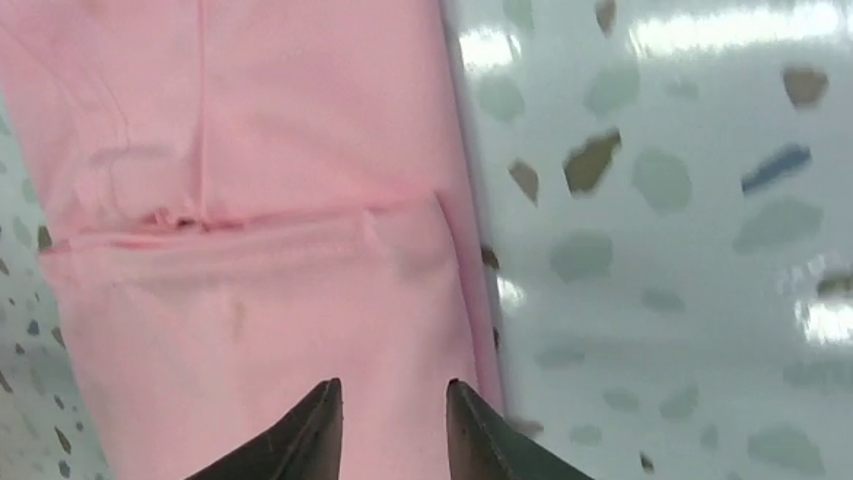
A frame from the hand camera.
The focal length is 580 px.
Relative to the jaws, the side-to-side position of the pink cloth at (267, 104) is 5 cm left.
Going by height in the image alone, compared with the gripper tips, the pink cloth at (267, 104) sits higher.
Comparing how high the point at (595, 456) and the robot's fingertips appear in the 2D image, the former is lower.
